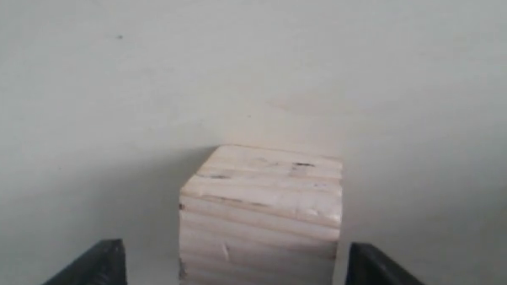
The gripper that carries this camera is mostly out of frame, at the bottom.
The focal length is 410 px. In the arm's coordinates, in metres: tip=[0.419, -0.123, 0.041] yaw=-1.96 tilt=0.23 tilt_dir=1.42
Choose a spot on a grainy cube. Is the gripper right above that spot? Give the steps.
Grainy cube: pixel (258, 244)
Where the gripper would land: (250, 246)
Offset right in the image ≈ 0.003 m
Offset up in the image ≈ 0.000 m
Image right, in the arm's axes = (cos(yaw), sin(yaw)) = (cos(-1.96), sin(-1.96)) = (-0.379, -0.925)
Image up, in the arm's axes = (-sin(yaw), cos(yaw)) = (0.925, -0.379)
Move = offset right * image right + offset up * image up = 0.003 * (-0.379, -0.925) + 0.000 * (0.925, -0.379) = (-0.001, -0.003) m
New position = tip + move = (0.419, -0.123) + (-0.001, -0.003) = (0.418, -0.126) m
Length of the move = sqrt((-0.001)^2 + (-0.003)^2) = 0.003 m
Lined up (within 0.02 m)? 0.003 < 0.02, so yes
